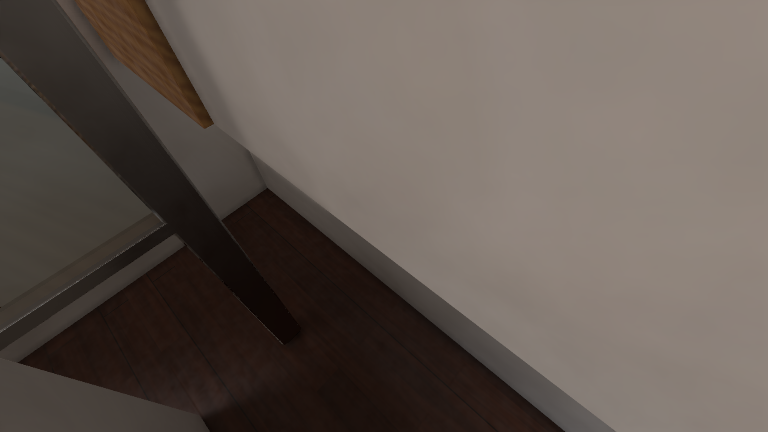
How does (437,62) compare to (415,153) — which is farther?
(415,153)

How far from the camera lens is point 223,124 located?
85.3cm

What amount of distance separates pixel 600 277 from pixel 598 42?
19.7cm

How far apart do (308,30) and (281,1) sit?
4.4 centimetres

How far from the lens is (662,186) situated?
0.211 m

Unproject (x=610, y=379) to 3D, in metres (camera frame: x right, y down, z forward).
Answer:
(0.254, 0.183, 0.378)

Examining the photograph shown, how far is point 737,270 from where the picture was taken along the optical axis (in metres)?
0.212

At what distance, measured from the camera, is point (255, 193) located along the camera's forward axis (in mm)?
1994

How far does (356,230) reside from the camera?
655 millimetres

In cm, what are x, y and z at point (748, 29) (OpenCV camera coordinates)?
(15.8, -8.1, 14.6)

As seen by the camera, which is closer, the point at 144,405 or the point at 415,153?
the point at 415,153

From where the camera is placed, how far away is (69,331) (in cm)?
156.1

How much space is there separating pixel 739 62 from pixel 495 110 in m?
0.132

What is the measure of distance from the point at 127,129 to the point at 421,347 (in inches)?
48.67

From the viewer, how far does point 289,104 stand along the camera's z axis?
512mm

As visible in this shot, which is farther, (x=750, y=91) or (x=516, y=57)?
(x=516, y=57)

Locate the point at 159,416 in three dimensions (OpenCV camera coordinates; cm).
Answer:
(-68.7, 61.3, 103.4)

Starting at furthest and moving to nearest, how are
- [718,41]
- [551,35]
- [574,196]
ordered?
1. [574,196]
2. [551,35]
3. [718,41]

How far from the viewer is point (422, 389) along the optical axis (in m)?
1.316

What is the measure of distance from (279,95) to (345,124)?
0.154m

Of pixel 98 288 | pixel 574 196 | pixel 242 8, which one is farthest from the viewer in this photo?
pixel 98 288

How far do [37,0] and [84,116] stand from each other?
162 millimetres

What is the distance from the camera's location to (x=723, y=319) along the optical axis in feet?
0.783
